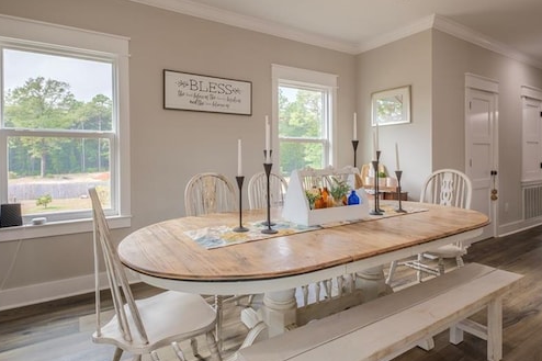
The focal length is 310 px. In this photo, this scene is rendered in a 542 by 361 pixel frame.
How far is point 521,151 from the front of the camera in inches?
187

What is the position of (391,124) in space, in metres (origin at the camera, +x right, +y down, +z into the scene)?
(1.48, -0.70, 3.86)

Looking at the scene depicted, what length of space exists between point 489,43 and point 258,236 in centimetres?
433

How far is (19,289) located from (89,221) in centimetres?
66

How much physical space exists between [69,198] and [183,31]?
1.83 m

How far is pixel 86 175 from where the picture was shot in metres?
2.51

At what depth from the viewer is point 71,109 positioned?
2402 millimetres

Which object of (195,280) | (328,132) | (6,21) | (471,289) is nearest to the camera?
(195,280)

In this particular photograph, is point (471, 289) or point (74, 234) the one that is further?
point (74, 234)

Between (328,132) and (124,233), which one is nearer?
(124,233)

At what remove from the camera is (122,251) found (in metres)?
1.27

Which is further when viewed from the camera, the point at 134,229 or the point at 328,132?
the point at 328,132

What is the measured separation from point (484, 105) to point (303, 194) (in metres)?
3.66

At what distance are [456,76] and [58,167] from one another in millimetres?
4264

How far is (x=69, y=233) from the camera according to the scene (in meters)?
2.42

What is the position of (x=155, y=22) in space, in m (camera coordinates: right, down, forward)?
(-1.07, -1.46, 2.68)

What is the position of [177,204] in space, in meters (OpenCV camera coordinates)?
(-0.91, 0.23, 2.93)

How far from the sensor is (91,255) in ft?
8.34

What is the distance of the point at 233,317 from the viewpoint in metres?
2.22

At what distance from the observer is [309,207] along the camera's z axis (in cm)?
169

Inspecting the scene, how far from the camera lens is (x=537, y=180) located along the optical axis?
5.04 meters

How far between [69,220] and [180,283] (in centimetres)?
196

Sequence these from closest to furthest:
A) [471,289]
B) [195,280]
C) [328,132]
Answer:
[195,280] < [471,289] < [328,132]
